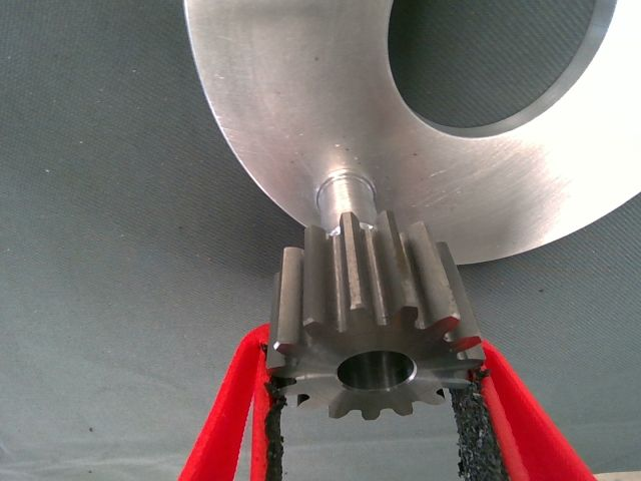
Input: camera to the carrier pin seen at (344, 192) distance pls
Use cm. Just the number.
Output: 9.8
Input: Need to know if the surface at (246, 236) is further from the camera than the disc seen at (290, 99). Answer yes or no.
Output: Yes.
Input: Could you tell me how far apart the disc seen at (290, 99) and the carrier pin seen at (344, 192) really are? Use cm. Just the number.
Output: 2.6
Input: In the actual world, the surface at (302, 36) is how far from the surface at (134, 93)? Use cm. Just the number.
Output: 4.4
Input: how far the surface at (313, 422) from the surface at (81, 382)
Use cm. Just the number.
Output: 10.4
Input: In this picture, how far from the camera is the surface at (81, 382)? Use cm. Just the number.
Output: 16.2
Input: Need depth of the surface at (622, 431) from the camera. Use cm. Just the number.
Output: 20.9
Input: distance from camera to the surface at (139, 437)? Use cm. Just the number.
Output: 19.0
